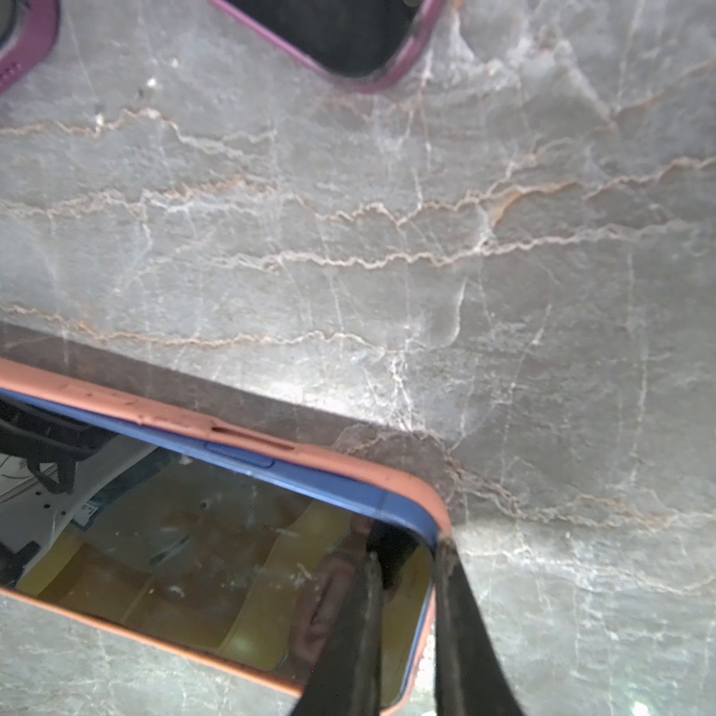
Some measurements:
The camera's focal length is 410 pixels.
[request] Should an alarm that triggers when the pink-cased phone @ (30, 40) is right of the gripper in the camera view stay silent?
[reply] yes
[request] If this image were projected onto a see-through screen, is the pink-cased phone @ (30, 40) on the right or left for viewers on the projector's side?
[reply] left
